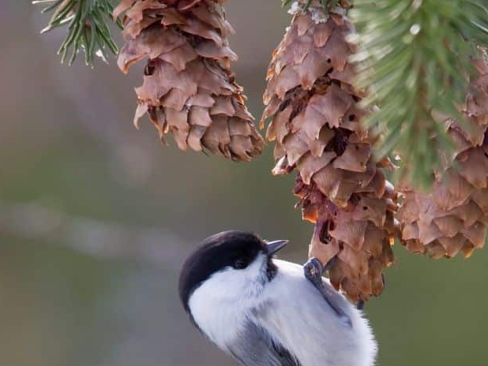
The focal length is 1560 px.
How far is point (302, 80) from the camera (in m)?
0.516
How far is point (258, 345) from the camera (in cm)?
74.3
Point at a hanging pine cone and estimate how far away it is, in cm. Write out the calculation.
Location: (329, 151)
Edges: (298, 9), (366, 298)
Apparent size = √((366 − 298)² + (298 − 9)²) = 297 px
Real size ≈ 10.0 cm
Distance from the camera = focal length × real size / apparent size = 1560 × 10.0 / 297 = 52.5 cm
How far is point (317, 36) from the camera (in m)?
0.514
